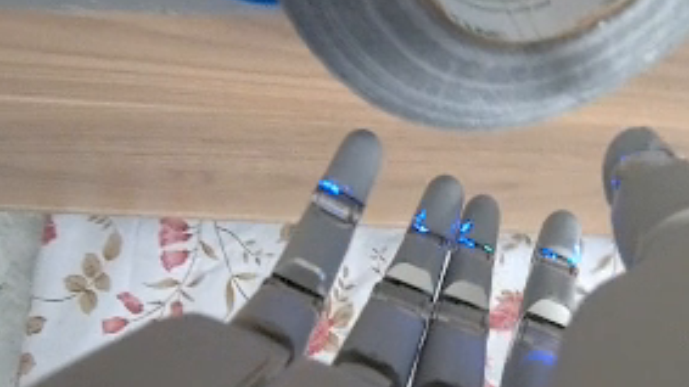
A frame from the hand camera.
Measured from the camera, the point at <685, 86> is 0.262 meters away.
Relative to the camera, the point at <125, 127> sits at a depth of 0.399 meters.
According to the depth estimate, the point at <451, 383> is 0.106 meters from the camera.
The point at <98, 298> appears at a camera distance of 0.553 meters.
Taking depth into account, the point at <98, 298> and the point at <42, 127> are 0.190 meters apart.
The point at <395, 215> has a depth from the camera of 0.462 meters.
